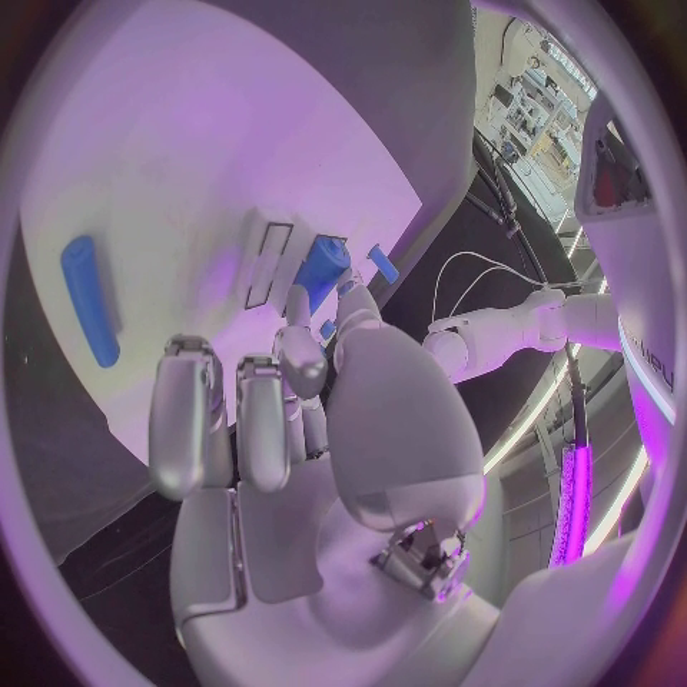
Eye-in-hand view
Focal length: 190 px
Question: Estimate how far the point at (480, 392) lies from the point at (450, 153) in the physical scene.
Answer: 87.6 cm

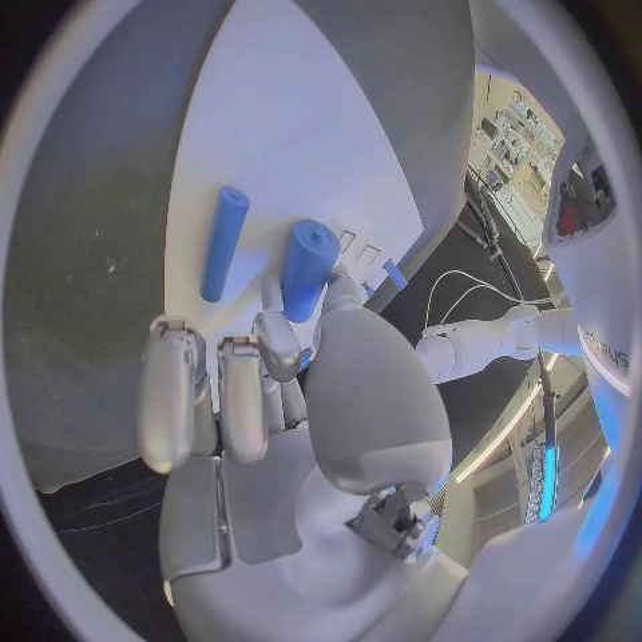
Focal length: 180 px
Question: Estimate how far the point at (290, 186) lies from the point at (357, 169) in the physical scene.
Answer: 5.3 cm

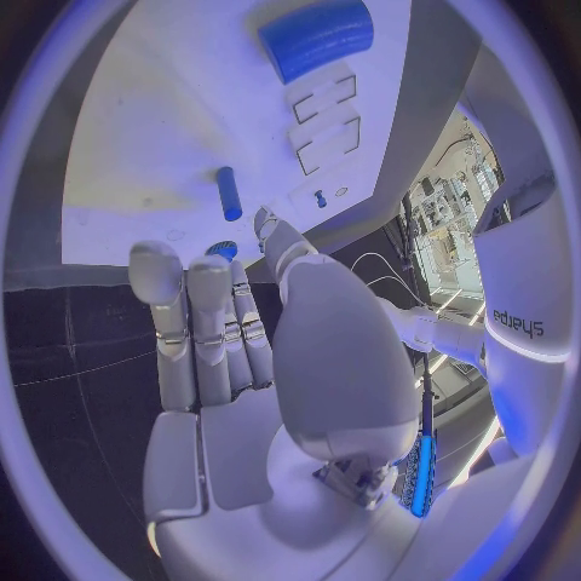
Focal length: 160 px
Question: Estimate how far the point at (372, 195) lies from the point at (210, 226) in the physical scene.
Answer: 33.6 cm

